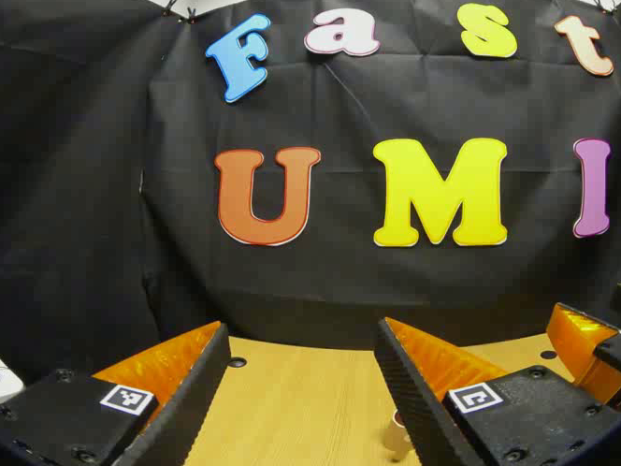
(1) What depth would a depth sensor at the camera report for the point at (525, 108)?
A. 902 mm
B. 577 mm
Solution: B
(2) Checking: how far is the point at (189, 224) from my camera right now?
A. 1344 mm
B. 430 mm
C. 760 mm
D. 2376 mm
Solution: C
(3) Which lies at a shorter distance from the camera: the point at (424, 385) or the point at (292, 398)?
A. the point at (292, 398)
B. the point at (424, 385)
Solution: B
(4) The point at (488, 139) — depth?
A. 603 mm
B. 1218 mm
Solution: A
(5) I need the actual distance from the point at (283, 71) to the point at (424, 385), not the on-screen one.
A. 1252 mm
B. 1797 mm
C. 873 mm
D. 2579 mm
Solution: C
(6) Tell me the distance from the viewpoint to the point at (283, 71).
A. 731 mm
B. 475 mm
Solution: A
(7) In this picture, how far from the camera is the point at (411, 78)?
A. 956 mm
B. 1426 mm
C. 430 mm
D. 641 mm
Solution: D
